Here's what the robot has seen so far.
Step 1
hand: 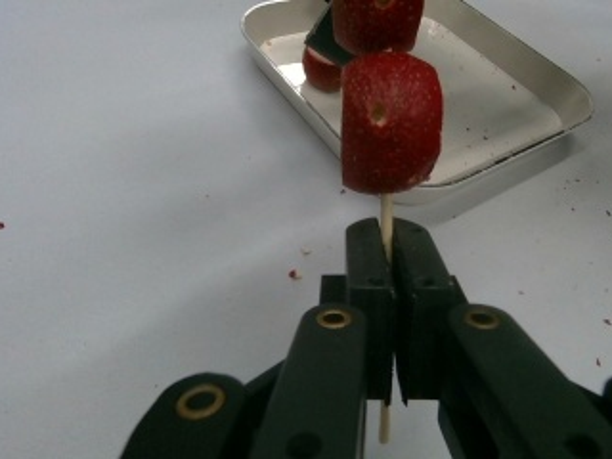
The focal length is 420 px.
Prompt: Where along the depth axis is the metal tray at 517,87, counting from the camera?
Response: 23.3 centimeters

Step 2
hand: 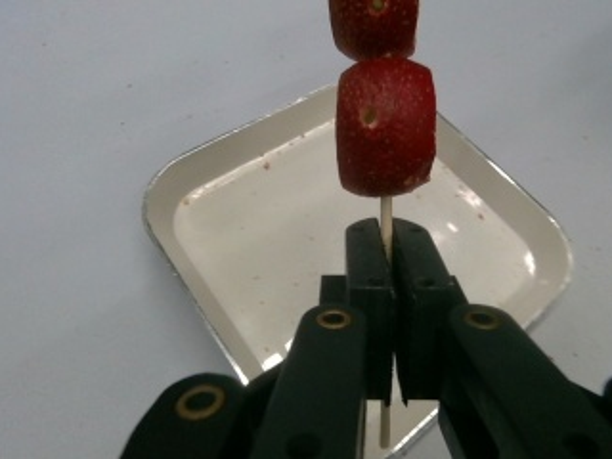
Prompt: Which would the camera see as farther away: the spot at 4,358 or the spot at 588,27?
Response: the spot at 588,27

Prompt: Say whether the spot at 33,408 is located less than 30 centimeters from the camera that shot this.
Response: yes

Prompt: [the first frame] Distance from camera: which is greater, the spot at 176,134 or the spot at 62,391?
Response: the spot at 176,134

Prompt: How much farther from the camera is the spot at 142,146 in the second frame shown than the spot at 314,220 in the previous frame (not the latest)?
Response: 5.5 centimeters

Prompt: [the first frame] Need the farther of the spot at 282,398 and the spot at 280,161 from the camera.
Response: the spot at 280,161

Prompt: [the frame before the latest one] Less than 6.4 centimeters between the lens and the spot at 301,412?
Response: yes

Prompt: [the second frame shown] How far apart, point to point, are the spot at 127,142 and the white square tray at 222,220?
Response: 7.1 centimeters

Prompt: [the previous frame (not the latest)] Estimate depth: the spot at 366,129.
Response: 7.8 centimeters

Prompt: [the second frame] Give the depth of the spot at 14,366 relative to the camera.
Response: 16.5 centimeters

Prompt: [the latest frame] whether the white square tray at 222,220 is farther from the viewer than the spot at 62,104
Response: no

